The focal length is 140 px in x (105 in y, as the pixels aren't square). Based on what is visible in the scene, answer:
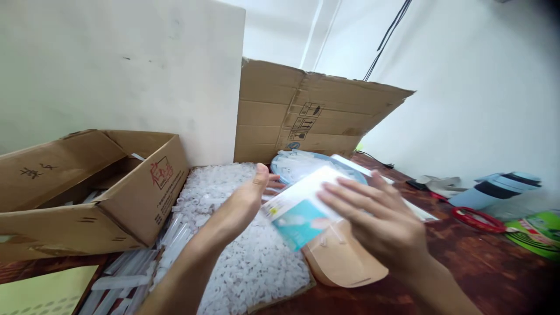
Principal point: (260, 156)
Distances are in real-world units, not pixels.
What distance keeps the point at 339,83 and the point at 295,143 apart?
31.7 centimetres

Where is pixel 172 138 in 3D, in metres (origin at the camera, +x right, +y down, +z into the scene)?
(-0.245, -0.067, 0.381)

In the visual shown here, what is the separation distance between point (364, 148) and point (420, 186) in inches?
15.93

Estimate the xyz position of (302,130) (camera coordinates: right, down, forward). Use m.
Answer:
(0.183, -0.148, 0.589)

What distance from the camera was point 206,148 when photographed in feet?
1.652

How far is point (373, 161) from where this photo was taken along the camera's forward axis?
0.856 meters

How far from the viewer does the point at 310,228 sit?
176mm

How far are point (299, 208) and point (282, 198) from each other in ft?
0.102

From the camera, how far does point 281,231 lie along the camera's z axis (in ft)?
0.592

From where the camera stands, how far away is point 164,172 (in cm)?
32.1

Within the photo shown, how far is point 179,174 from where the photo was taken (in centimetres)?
41.0

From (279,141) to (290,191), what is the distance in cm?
42.8

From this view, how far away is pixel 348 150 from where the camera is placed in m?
0.722

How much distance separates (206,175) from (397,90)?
0.774m

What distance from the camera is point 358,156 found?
0.912 meters

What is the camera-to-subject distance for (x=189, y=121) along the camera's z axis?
0.422 metres

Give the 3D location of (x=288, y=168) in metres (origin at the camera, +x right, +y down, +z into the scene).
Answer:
(0.102, 0.058, 0.491)

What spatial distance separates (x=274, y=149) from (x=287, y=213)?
1.512 feet
